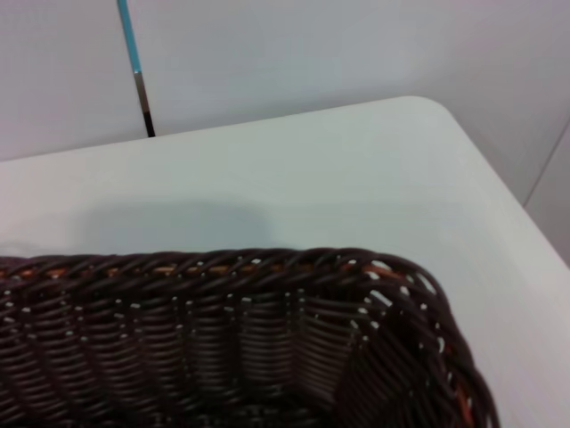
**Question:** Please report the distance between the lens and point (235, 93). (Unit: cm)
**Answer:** about 53.5 cm

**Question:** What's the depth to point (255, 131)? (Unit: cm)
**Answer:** about 52.1 cm

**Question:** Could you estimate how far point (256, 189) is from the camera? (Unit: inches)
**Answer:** about 18.5 in

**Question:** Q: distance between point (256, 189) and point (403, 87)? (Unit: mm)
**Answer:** about 212 mm

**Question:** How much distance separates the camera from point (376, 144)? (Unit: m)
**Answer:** about 0.506 m

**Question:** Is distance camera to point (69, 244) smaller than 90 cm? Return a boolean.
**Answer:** true

